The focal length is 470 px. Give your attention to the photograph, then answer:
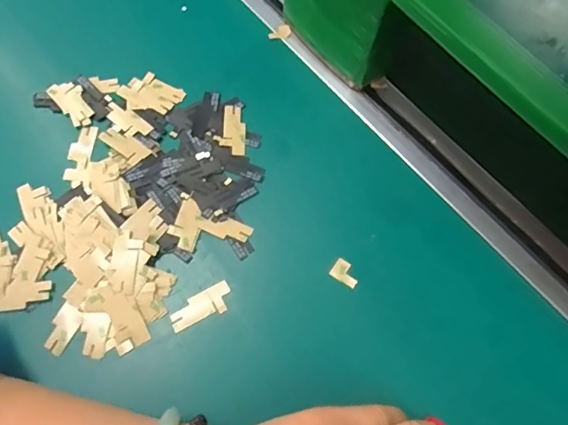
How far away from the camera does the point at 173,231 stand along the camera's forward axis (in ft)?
0.996

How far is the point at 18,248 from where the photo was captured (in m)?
0.298

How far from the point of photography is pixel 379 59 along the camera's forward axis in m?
0.527

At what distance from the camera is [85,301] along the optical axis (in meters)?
0.286

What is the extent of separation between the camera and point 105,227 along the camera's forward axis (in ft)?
0.982

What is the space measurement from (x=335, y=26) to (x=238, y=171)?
0.122 metres

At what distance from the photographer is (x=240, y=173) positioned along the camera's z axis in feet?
1.067

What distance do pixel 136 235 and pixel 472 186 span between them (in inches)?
9.21

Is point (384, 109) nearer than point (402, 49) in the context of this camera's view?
Yes

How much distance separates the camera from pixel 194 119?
33.6 centimetres

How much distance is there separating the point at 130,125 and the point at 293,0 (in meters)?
0.152

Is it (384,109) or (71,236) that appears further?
(384,109)

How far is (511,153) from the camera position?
0.560m

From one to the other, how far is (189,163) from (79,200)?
2.95 inches

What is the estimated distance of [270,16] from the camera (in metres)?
0.385

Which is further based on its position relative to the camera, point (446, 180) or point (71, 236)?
point (446, 180)

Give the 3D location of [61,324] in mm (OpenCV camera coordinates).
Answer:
(-134, 68, 282)

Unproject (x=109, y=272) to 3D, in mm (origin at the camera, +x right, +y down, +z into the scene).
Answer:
(-108, 37, 289)

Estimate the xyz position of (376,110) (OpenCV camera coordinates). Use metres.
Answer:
(0.069, -0.077, 0.351)

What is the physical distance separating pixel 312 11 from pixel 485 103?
29.9cm

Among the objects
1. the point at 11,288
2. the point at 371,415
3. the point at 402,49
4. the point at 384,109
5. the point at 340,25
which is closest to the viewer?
the point at 371,415

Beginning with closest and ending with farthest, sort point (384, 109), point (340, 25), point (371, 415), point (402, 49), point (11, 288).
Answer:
1. point (371, 415)
2. point (11, 288)
3. point (340, 25)
4. point (384, 109)
5. point (402, 49)

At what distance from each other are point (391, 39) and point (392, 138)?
0.220 metres
